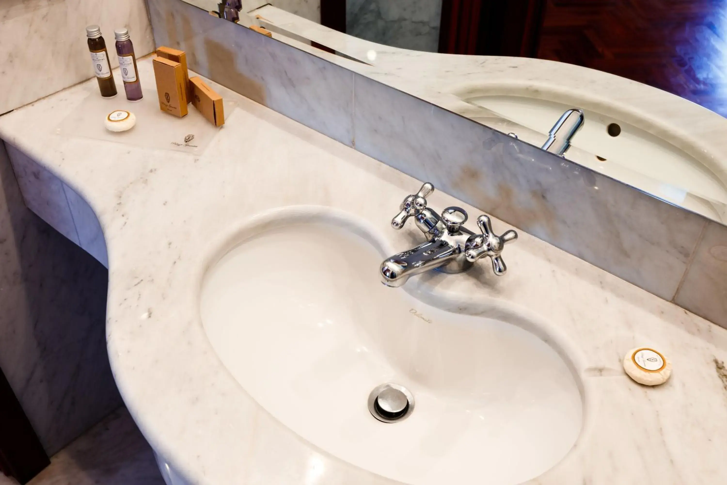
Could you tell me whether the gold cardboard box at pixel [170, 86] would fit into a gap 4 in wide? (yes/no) Yes
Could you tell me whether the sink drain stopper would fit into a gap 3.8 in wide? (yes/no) Yes
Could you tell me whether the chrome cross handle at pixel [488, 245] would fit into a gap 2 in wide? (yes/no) No
